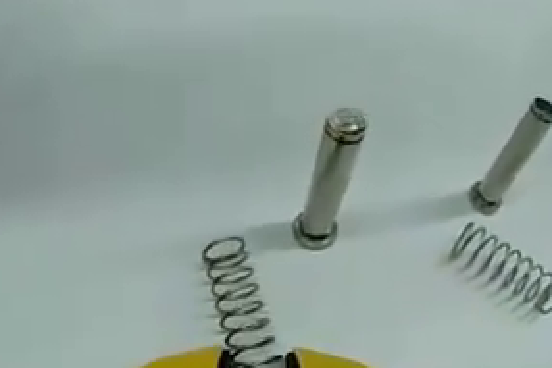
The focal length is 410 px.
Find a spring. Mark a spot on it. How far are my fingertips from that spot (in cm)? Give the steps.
Where the fingertips would meet: pixel (275, 355), depth ≈ 11.6 cm
Spring: pixel (256, 363), depth ≈ 12.2 cm
Forward = object depth − fingertip depth = 12.2 − 11.6 = 0.6 cm
Right of the fingertips ≈ -0.6 cm
Down from the fingertips ≈ 0.6 cm
Distance = √(forward² + right² + down²) = √(0.6² + (-0.6)² + 0.6²) = 1.0 cm
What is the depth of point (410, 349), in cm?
12.6
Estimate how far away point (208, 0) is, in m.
0.275
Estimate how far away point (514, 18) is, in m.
0.311
